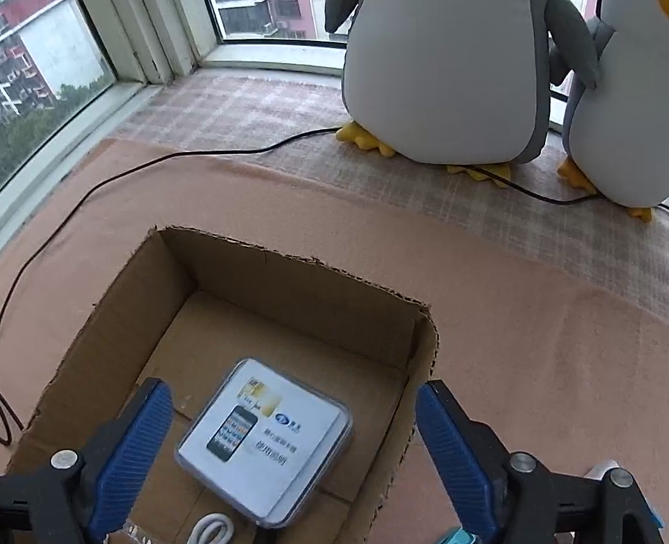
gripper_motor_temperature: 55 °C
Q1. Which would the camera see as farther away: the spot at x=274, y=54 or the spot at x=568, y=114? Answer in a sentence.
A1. Looking at the spot at x=274, y=54 and the spot at x=568, y=114, the one further back is the spot at x=274, y=54.

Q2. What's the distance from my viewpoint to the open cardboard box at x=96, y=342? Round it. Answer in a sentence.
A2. Relative to the camera, the open cardboard box at x=96, y=342 sits at a depth of 0.18 meters.

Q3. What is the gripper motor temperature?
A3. The gripper motor temperature is 55 °C.

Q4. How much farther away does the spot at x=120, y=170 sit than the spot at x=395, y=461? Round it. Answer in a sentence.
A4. In this image, the spot at x=120, y=170 is behind the spot at x=395, y=461 by roughly 0.21 meters.

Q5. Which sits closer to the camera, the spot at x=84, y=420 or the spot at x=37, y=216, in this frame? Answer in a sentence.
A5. Looking at the spot at x=84, y=420 and the spot at x=37, y=216, what sits nearer the lens is the spot at x=84, y=420.

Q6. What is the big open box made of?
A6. Brown corrugated cardboard

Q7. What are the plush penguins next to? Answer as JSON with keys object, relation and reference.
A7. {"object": "plush penguins", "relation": "next to", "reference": "window"}

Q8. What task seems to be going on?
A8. The gripper seems to be putting items into a box or taking them out.

